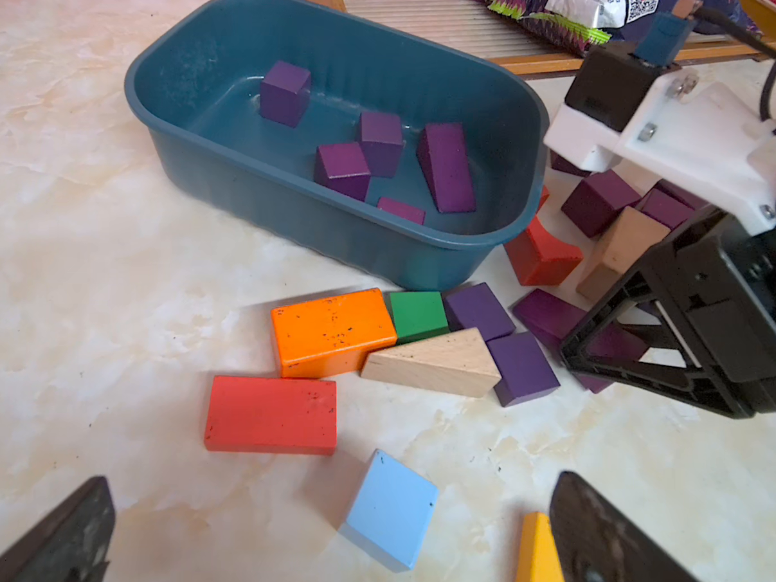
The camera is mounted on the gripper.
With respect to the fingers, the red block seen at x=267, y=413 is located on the left.
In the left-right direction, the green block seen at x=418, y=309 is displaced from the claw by 5.0 cm right.
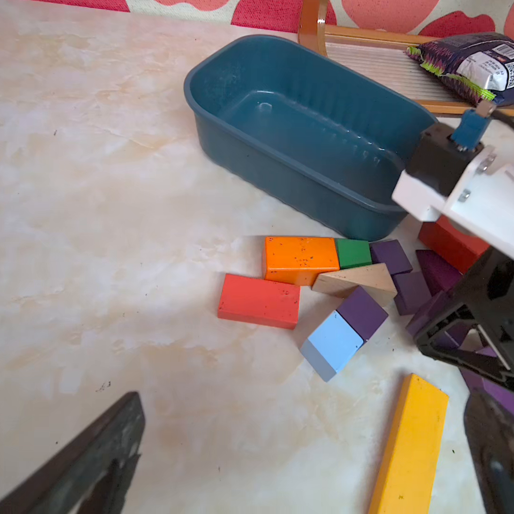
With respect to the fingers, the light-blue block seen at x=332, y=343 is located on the right.
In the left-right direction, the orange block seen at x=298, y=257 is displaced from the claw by 0.2 cm left.
